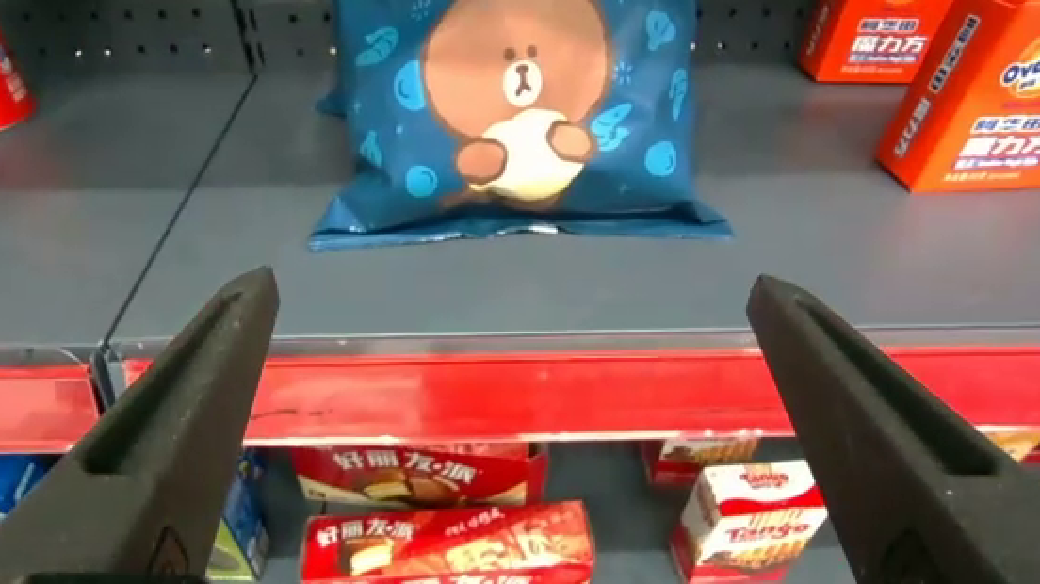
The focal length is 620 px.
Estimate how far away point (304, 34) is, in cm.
46.2
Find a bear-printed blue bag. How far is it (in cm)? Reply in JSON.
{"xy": [511, 95], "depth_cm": 27.2}
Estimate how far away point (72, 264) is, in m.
0.311
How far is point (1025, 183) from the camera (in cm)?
34.2
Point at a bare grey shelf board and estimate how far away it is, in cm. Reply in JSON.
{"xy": [914, 260], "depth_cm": 30.1}
